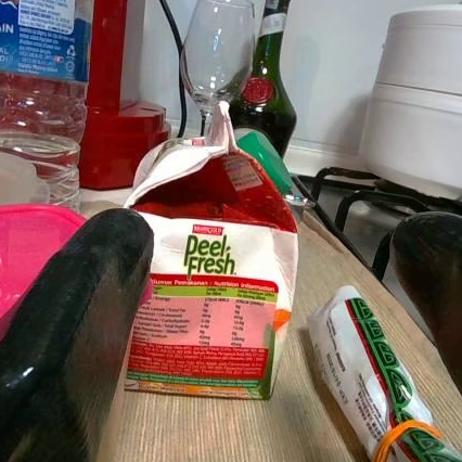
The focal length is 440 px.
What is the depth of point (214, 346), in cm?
15.4
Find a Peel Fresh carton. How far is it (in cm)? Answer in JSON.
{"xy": [219, 279], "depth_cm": 15.2}
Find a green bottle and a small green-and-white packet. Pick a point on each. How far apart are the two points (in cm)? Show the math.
Green bottle: at (267, 84), depth ~ 48.9 cm
Small green-and-white packet: at (364, 370), depth ~ 15.1 cm
Offset across the image ~ 18.9 cm
Depth offset = 48.9 - 15.1 = 33.8 cm
Total distance = sqrt(offset across the image**2 + depth offset**2) = sqrt(18.9**2 + 33.8**2) = 38.7 cm
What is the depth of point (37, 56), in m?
0.240
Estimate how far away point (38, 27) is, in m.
0.235
